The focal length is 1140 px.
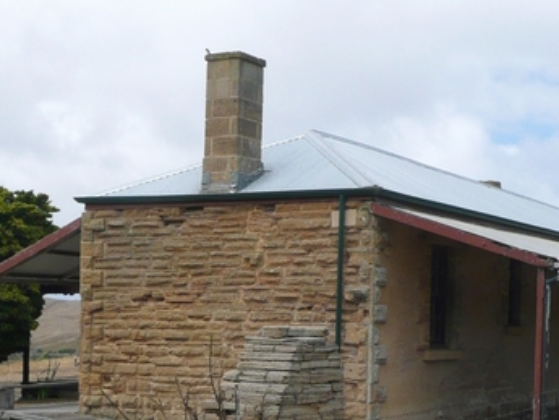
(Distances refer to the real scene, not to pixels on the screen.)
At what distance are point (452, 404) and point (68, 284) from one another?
313 inches

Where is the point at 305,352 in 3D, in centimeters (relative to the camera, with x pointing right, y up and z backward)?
(24, -135, -1074)

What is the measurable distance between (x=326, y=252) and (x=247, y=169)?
6.36 ft

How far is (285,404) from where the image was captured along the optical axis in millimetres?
10342

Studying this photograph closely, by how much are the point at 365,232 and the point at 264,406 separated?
12.3 ft

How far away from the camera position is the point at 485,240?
501 inches

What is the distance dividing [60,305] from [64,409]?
58.3 meters

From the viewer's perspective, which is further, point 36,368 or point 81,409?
point 36,368

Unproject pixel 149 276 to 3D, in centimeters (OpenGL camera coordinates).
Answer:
(-172, -90, -1549)

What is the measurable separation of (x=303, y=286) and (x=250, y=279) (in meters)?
0.86

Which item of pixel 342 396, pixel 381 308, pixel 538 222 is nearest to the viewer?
pixel 342 396

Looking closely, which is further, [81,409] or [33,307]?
[33,307]

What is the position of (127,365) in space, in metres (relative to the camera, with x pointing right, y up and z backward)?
(-2.05, -2.11, -15.63)

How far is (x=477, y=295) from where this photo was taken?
16005 millimetres

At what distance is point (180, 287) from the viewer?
15205 millimetres

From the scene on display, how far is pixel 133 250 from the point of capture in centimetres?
1569

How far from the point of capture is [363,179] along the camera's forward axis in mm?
14278

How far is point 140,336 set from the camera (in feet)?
51.0

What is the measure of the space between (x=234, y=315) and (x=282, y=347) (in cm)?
397

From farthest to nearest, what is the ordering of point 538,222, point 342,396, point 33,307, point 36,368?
point 36,368 > point 33,307 > point 538,222 > point 342,396

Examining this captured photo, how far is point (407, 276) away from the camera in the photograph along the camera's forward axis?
14.3 metres

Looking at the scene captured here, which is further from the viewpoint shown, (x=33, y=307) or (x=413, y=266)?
(x=33, y=307)

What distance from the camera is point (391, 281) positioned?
1390 centimetres
